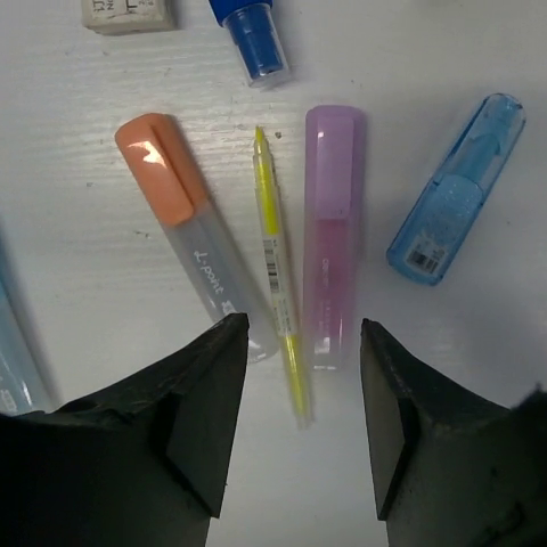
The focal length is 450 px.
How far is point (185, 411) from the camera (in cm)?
8.3
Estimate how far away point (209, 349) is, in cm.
11.0
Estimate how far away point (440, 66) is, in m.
0.18
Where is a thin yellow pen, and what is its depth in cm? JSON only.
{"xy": [267, 190], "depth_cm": 19.4}
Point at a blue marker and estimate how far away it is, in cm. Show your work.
Pixel: (429, 239)
Endpoints: (407, 277), (513, 100)
Size in pixels = √((513 − 407)² + (277 − 100)²) = 206 px
Real size ≈ 8.3 cm
Distance from the camera = focal length × real size ÷ size in pixels = 450 × 8.3 ÷ 206 = 18.1 cm
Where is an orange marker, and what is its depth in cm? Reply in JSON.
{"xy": [150, 141], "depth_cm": 17.8}
